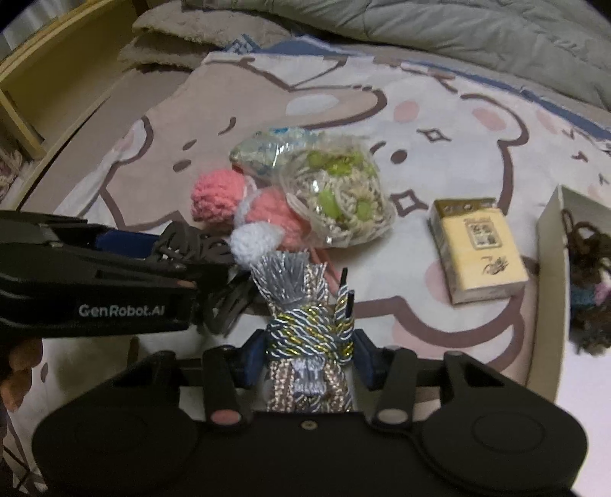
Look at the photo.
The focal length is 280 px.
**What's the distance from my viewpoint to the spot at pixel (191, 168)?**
288 mm

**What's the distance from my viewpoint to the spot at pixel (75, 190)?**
287 mm

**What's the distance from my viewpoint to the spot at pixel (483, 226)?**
170 mm

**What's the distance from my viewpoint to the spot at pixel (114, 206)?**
282 mm

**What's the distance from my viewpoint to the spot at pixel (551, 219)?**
157 mm

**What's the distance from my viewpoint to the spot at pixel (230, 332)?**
190 mm

